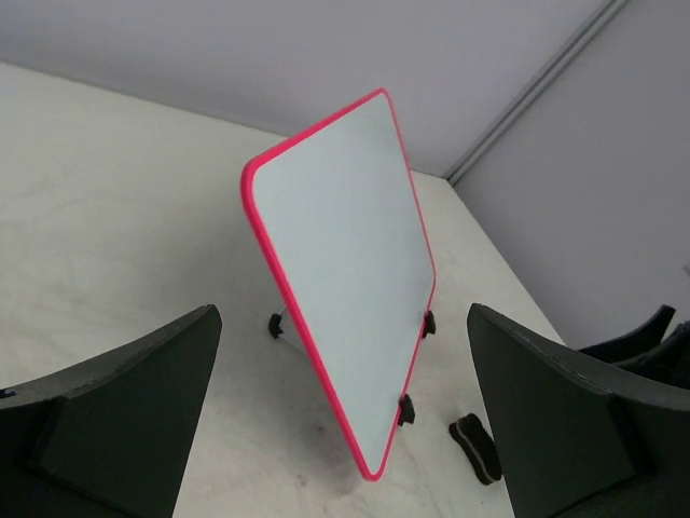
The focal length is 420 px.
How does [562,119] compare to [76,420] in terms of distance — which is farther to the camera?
[562,119]

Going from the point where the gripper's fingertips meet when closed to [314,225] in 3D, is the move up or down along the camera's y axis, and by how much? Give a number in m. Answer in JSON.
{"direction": "up", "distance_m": 0.047}

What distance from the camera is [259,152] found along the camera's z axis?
2.058ft

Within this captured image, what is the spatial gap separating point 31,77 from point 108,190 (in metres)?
0.18

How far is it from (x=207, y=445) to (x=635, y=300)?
78.1cm

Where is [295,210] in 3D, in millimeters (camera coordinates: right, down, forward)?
(-36, -38, 291)

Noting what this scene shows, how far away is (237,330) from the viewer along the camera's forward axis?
0.41 m

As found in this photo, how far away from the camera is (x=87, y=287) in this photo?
1.156ft

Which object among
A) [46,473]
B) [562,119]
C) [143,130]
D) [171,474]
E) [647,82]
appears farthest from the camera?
[562,119]

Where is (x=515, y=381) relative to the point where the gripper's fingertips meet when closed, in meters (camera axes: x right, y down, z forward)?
(0.045, 0.013, -0.041)

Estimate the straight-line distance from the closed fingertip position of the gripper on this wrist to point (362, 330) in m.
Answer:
0.22

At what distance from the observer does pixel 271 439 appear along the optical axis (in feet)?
1.17

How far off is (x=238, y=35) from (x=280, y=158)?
0.37 m

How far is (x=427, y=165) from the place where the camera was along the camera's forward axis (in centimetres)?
94.4

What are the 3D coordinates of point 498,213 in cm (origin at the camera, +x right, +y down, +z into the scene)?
(34.7, -12.1, 97.4)

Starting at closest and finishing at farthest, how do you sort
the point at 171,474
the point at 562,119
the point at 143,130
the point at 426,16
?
the point at 171,474
the point at 143,130
the point at 426,16
the point at 562,119

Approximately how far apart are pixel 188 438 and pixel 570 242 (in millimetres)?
893

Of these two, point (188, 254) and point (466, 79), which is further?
point (466, 79)

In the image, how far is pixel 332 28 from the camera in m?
0.59

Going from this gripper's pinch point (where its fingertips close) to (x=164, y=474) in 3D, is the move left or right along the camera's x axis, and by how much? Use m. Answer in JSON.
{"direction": "left", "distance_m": 0.044}

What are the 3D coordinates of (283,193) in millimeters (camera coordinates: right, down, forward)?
(-43, -47, 277)

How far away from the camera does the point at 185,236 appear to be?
1.465ft

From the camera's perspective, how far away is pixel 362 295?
38.0cm

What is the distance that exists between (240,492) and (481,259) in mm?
650

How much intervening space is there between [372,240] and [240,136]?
32.6 centimetres

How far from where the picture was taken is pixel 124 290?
0.37 metres

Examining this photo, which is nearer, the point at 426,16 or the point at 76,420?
the point at 76,420
